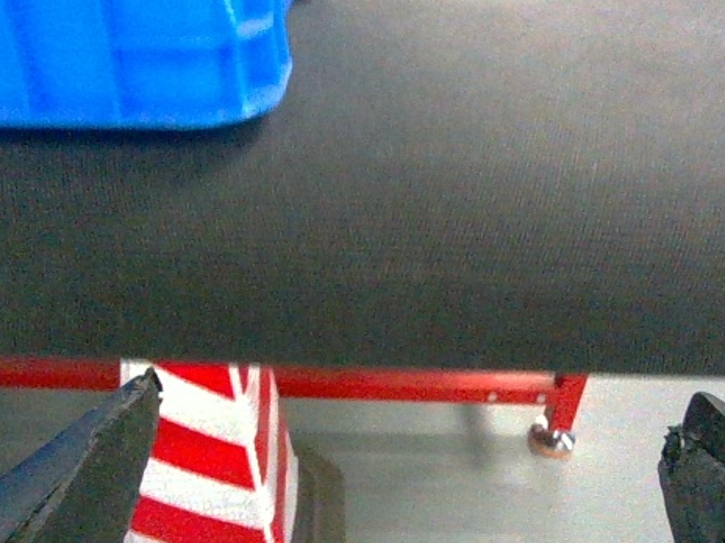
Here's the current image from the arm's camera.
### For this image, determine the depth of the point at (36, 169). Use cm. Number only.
20.2

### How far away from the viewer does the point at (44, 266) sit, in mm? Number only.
191

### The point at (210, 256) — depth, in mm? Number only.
192

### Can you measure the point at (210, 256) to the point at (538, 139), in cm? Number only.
12.8

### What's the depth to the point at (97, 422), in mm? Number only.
86

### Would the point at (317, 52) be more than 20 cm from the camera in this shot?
yes

